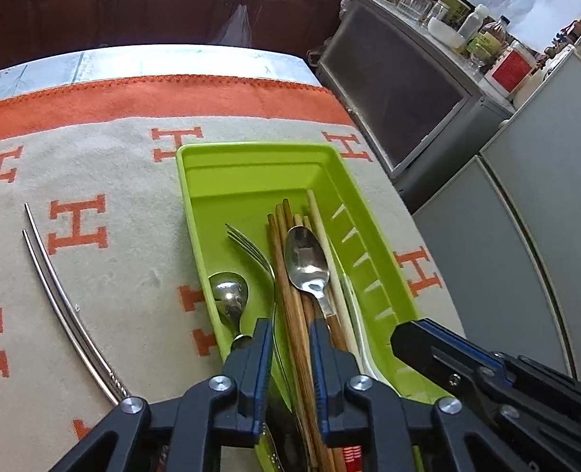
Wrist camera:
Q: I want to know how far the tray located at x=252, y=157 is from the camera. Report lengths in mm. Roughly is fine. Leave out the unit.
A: 198
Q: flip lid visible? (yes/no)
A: No.
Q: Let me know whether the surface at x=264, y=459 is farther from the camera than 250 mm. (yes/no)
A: No.
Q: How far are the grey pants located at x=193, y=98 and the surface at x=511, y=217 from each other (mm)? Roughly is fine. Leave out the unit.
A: Grey pants not visible.
